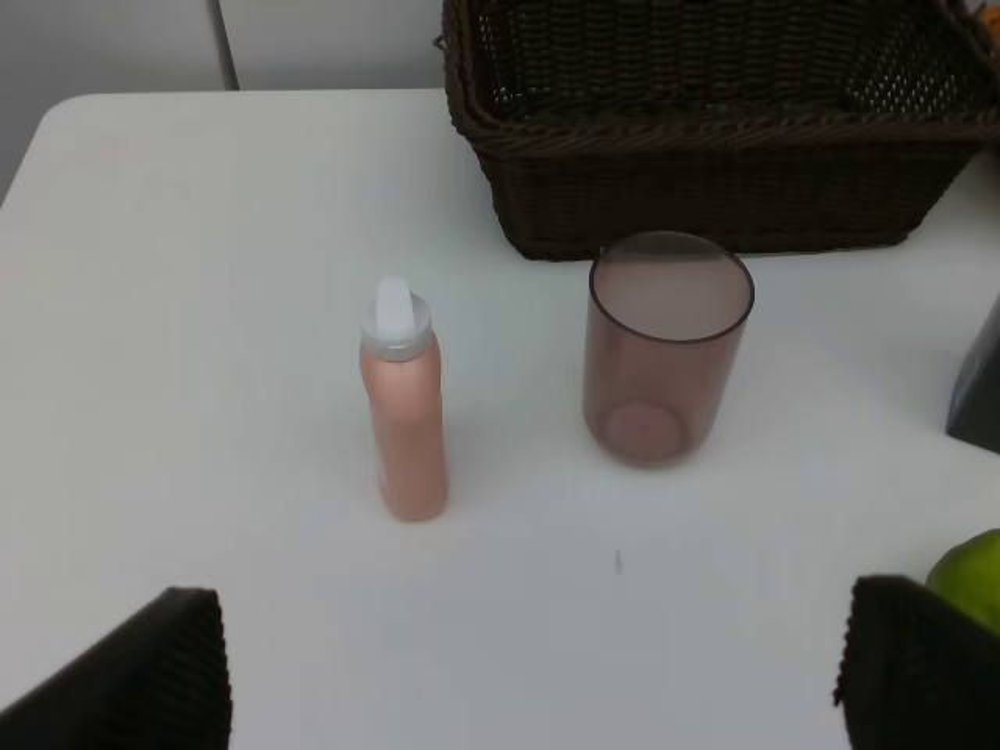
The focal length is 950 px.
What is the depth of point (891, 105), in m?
0.602
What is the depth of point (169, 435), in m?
0.474
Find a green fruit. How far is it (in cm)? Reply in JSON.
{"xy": [972, 572], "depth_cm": 36.5}
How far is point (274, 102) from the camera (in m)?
0.661
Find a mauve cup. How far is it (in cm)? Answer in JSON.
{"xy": [663, 347], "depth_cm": 38.3}
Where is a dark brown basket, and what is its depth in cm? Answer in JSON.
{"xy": [705, 141], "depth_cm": 46.4}
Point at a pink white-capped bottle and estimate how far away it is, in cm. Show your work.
Location: (405, 408)
Endpoints: (368, 403), (441, 395)
Span in the image = √((441 - 368)² + (403 - 395)²) = 73 px
Actual span ≈ 3.0 cm
Depth = focal length · actual span / span in the image = 950 · 3.0 / 73 = 39.0 cm
